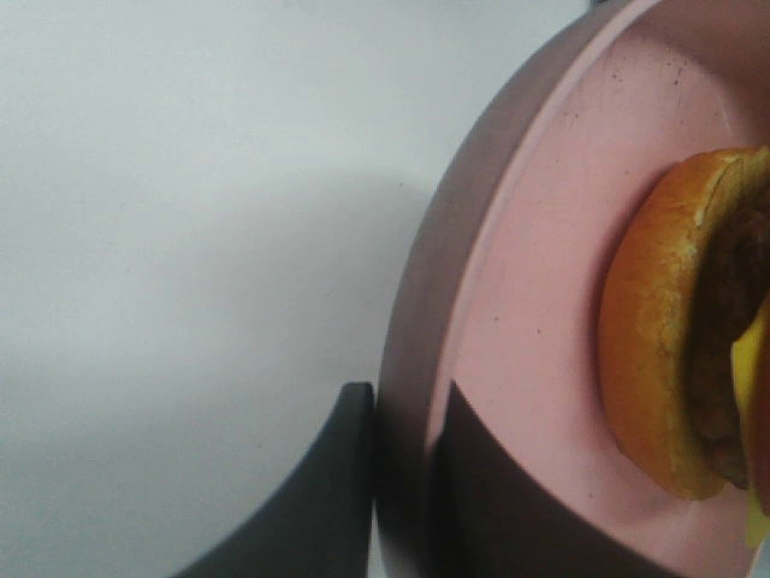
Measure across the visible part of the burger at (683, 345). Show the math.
Physical size ≈ 8.7 cm
Edges: (683, 161), (683, 497)
Size in the image = 497 - 161 = 336 px
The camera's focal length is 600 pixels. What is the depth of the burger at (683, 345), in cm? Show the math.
Distance = focal length × physical size / size in the image = 600 × 8.7 / 336 = 15.5 cm
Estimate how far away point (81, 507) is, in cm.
22.0
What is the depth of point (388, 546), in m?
0.101
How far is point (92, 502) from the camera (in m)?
0.222
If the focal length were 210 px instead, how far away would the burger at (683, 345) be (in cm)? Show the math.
Distance = focal length × physical size / size in the image = 210 × 8.7 / 336 = 5.4 cm
